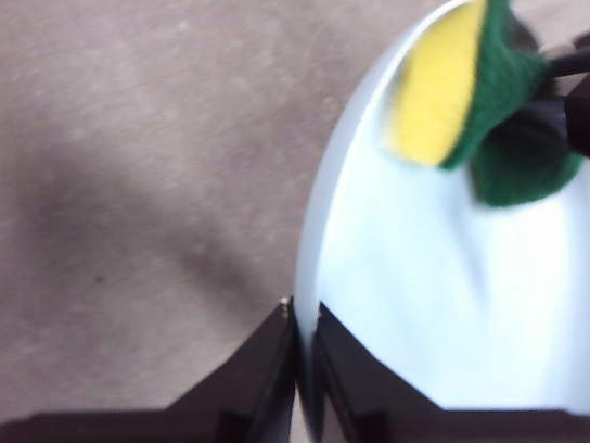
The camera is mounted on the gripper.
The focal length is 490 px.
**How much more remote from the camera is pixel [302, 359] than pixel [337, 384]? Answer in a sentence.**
Compared with pixel [337, 384], pixel [302, 359] is farther from the lens by 0.034 meters.

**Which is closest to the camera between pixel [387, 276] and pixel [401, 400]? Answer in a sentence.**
Comparing pixel [387, 276] and pixel [401, 400], the smaller distance from the camera belongs to pixel [401, 400].

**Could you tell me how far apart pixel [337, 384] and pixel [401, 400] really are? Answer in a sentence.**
The distance of pixel [337, 384] from pixel [401, 400] is about 0.011 meters.

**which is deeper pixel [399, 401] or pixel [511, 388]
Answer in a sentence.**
Of the pair pixel [399, 401] and pixel [511, 388], the one farther out is pixel [511, 388].

